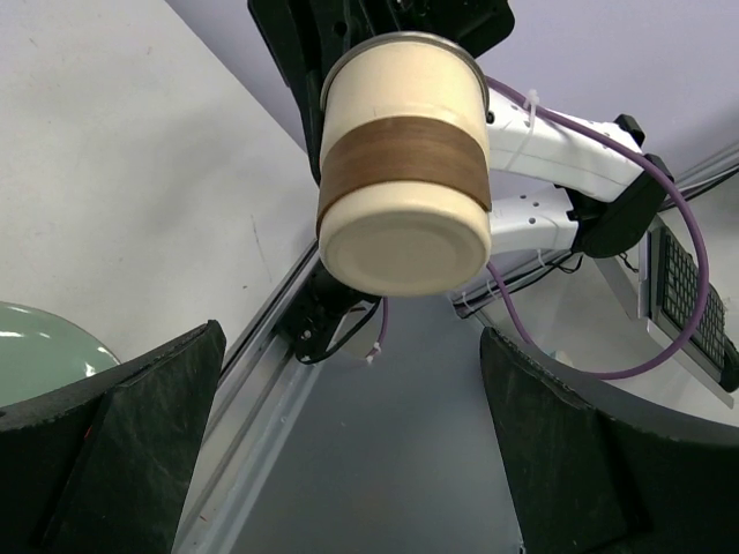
Find the true width of the tan cup. Reply in plain English.
Answer: That'd be about 61 millimeters.
